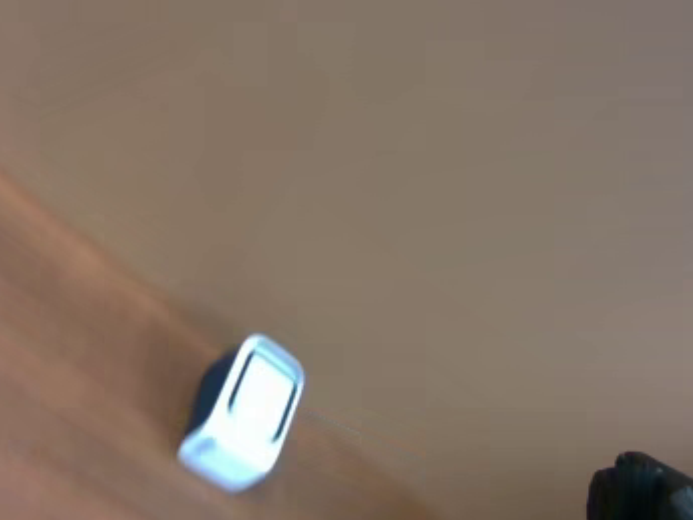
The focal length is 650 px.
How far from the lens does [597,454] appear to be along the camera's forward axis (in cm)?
80.6

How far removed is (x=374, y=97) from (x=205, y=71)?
14.3cm

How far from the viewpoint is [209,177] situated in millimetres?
606

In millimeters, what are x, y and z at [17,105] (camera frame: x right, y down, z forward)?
(-301, -142, 573)

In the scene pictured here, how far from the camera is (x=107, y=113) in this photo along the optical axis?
22.49 inches

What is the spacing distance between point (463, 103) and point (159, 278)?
0.36 m

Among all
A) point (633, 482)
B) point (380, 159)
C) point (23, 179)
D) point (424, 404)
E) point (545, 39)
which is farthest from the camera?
point (424, 404)

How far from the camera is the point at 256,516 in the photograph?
66.5 centimetres

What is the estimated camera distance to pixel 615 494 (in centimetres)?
9.6

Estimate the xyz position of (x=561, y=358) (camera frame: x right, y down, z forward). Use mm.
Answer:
(226, 104, 709)

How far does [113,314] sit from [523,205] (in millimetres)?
413

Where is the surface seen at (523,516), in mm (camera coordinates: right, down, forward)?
(239, 350, 907)

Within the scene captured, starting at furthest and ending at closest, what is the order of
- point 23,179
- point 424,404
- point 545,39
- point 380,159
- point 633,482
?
point 424,404, point 23,179, point 380,159, point 545,39, point 633,482

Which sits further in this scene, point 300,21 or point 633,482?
point 300,21

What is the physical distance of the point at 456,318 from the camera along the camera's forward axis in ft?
2.26

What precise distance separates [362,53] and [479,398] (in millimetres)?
430

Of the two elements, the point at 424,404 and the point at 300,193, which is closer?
the point at 300,193

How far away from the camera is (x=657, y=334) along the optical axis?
676mm

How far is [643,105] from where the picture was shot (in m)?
0.53

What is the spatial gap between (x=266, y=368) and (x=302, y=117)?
0.26 metres

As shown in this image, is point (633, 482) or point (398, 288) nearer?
point (633, 482)

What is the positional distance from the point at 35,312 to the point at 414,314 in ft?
1.22

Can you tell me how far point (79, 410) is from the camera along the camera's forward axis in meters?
0.57
